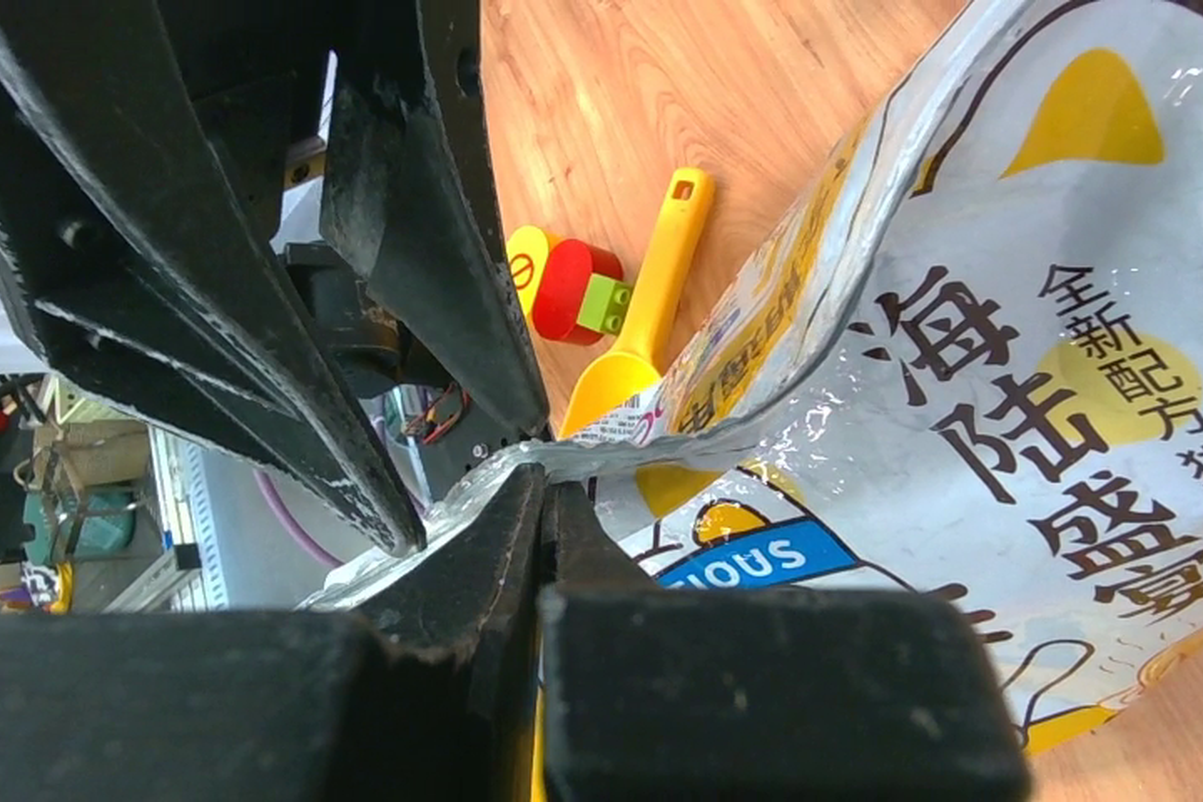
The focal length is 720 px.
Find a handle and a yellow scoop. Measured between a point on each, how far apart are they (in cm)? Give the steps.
Handle: at (684, 213), depth ≈ 39.4 cm
Yellow scoop: at (625, 371), depth ≈ 39.0 cm
Offset across the image ≈ 9.3 cm
Depth offset = 39.4 - 39.0 = 0.4 cm
Straight-line distance = √(offset across the image² + depth offset²) = √(9.3² + 0.4²) = 9.3 cm
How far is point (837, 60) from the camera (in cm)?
37.1
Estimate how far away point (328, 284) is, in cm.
41.5
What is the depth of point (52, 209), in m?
0.12
